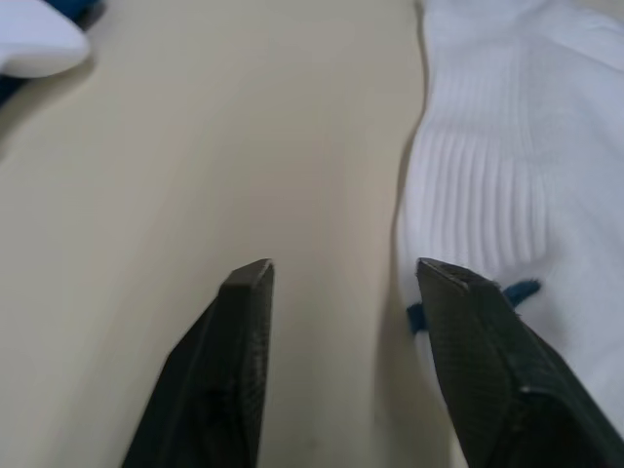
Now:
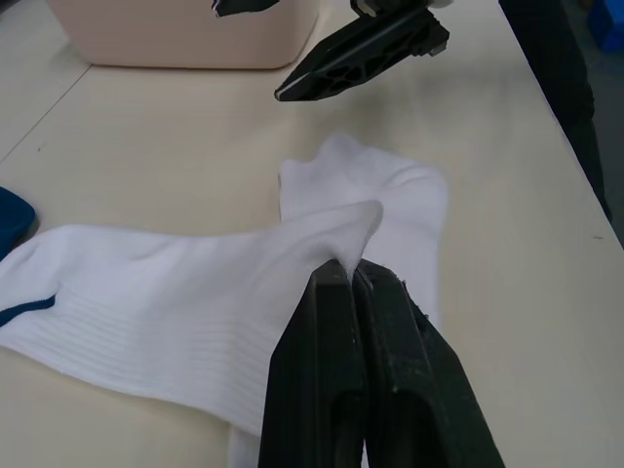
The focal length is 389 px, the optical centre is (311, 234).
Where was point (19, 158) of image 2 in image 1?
out of view
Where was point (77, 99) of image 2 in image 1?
out of view
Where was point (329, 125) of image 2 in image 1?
out of view
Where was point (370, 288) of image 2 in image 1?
on the gripper
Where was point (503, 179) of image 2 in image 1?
out of view
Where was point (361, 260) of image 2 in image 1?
on the gripper
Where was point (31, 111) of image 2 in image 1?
out of view
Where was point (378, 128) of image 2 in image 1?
out of view
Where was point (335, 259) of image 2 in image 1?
on the gripper
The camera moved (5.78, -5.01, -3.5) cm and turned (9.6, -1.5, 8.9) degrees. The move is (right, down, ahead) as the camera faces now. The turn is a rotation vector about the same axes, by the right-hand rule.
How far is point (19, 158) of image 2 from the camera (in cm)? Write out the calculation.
Same point in image 1: out of view, so can't triangulate
Depth by eye: about 27.4 cm
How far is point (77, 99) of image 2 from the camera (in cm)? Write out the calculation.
Same point in image 1: out of view, so can't triangulate
Depth by eye: about 32.2 cm
